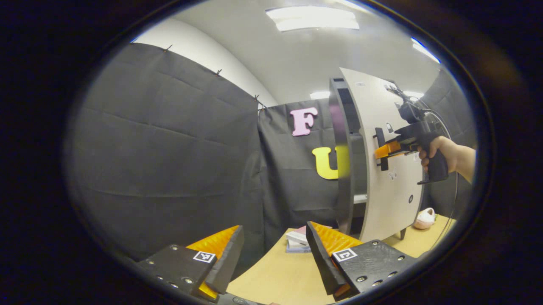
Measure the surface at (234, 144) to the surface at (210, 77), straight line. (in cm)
Just about 70.8 cm.
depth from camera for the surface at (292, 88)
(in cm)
That's 282.6 cm.
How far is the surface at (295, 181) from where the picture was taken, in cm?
Roughly 114.2 cm from the viewpoint.
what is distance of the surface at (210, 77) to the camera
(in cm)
The camera is 90.2 cm from the surface at (210, 77).
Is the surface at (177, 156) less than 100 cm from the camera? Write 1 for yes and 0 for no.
1
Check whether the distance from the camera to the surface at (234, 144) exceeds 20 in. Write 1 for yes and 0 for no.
1
